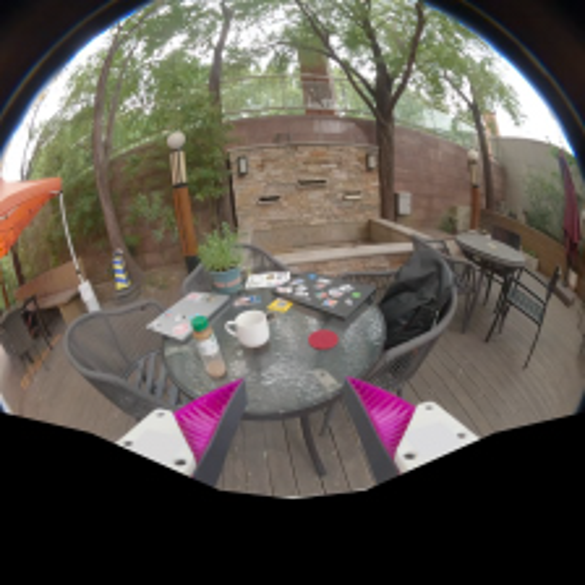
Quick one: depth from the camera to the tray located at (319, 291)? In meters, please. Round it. 0.90
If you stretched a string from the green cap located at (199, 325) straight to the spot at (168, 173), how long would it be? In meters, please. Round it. 3.04
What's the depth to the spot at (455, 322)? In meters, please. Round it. 1.73
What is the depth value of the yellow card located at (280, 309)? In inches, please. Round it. 33
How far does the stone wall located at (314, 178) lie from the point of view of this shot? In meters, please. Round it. 3.59
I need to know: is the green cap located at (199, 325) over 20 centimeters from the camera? Yep.
